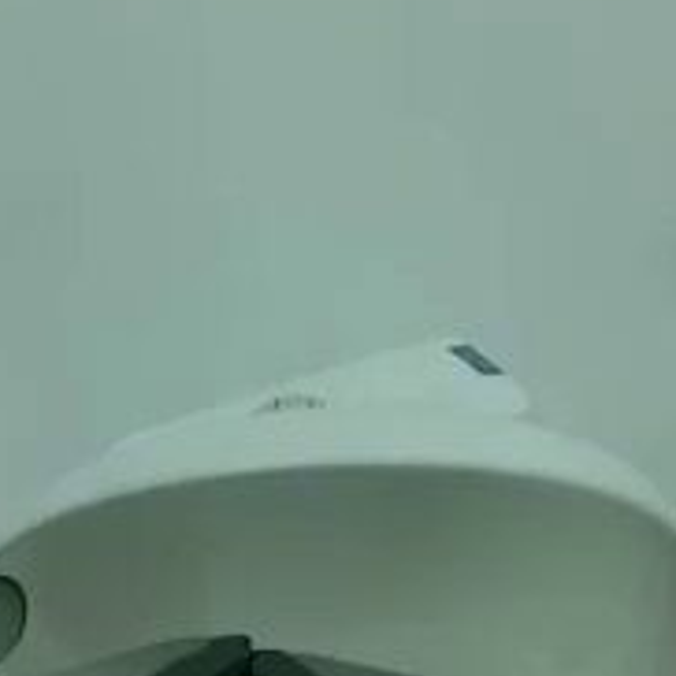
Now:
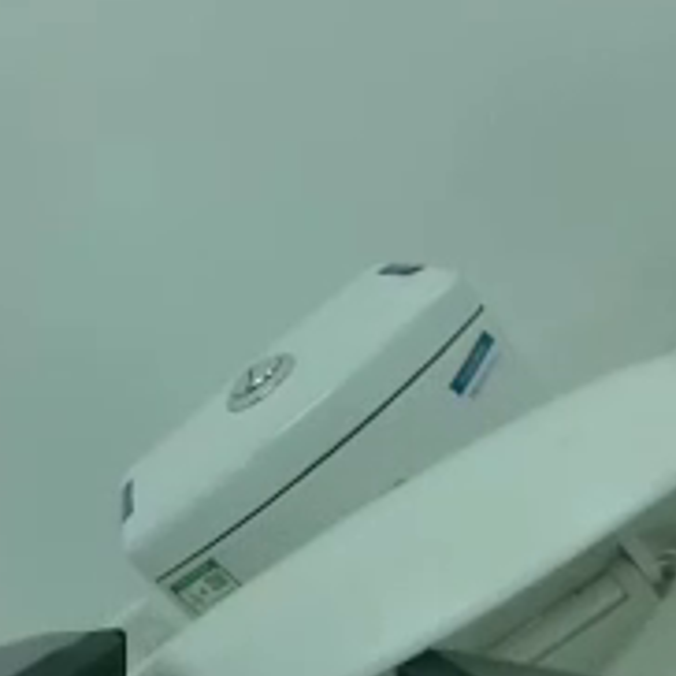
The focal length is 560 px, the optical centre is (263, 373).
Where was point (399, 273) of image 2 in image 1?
[470, 361]
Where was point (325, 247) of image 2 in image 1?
[409, 272]
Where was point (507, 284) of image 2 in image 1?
[572, 381]
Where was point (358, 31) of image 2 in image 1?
[537, 65]
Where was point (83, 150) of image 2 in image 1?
[204, 77]
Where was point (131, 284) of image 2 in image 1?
[201, 232]
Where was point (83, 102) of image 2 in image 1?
[223, 27]
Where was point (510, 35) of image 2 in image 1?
out of view
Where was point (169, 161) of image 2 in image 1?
[287, 122]
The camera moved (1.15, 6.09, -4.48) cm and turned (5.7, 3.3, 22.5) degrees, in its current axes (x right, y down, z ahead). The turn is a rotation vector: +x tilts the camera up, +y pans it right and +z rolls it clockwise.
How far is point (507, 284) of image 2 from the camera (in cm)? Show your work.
Match in image 1: (572, 381)
Lens distortion: too large to triangulate
Depth ≈ 82.4 cm
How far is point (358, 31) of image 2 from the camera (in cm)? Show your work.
Match in image 1: (537, 65)
Lens distortion: too large to triangulate
Depth ≈ 69.0 cm
